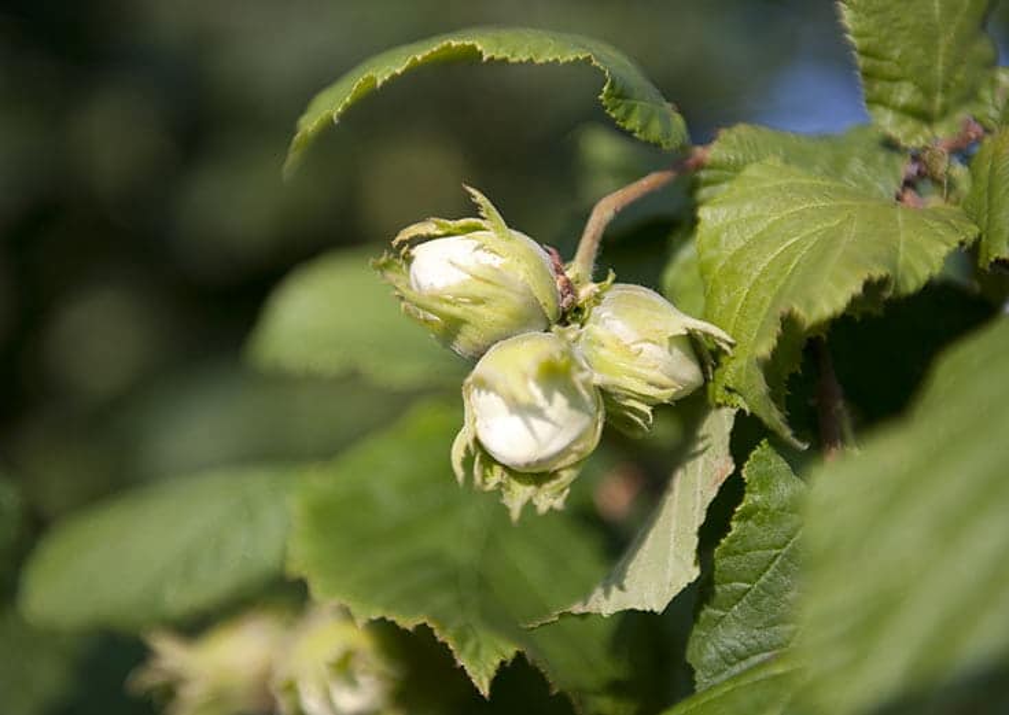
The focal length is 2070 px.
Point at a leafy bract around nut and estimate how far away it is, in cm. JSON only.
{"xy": [527, 422], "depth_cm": 27.7}
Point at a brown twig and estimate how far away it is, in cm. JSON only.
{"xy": [621, 203], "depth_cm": 30.5}
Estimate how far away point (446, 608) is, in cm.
33.4
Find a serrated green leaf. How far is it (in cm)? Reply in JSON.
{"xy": [512, 50], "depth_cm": 29.8}
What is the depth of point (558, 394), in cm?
27.7
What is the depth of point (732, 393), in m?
0.283
